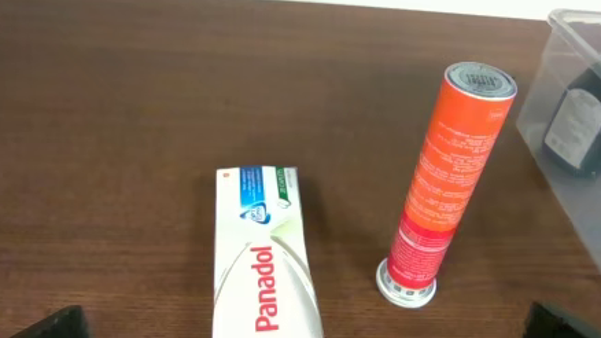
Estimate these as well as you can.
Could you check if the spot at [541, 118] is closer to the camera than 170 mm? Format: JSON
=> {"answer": false}
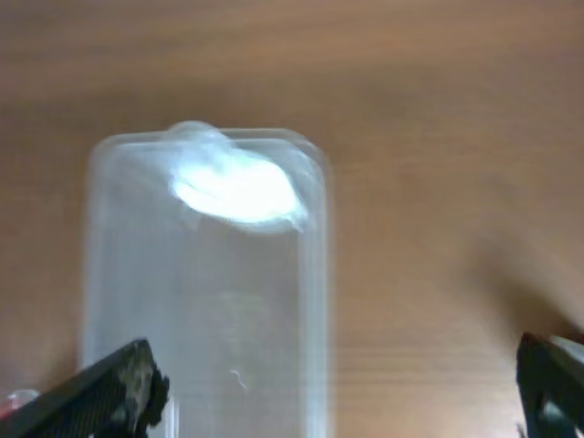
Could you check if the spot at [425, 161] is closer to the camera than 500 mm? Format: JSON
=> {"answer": true}
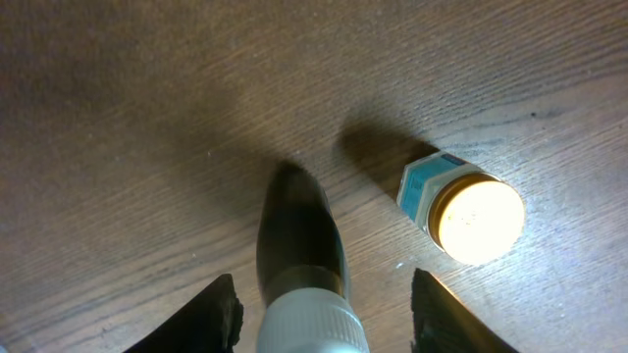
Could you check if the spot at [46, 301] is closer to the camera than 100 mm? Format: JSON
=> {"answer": false}
